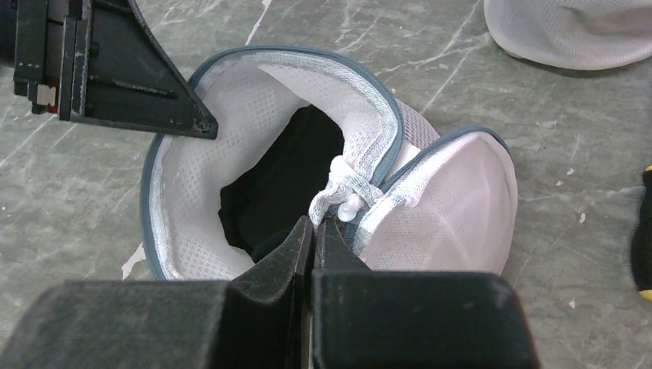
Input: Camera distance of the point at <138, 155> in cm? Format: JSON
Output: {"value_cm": 31.7}
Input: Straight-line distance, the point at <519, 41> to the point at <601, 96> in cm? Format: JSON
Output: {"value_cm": 9.1}
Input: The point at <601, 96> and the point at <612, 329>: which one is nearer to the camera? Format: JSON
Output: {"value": "point at <612, 329>"}
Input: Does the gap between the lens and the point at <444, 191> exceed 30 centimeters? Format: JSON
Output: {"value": false}
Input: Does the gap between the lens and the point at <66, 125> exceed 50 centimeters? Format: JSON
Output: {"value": false}
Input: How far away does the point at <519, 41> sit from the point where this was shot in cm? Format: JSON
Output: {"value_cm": 28.3}
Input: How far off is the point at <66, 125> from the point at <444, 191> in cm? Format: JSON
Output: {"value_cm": 37.4}
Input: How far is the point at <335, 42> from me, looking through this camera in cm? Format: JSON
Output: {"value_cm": 33.8}
